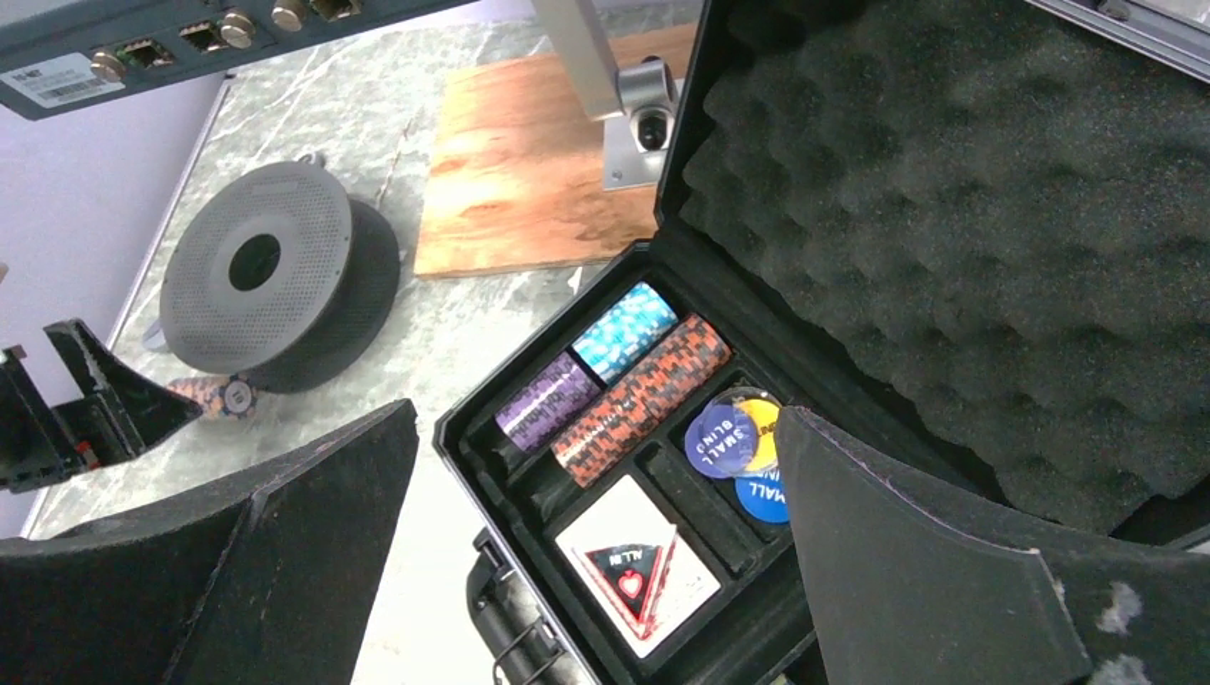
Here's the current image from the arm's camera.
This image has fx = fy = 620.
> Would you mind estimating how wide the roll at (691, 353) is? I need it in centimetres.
3.8cm
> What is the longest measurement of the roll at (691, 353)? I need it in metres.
0.132m
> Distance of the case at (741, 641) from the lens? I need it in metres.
0.368m
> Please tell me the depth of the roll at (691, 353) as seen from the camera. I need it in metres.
0.405m
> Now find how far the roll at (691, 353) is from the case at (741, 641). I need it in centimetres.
17.7cm
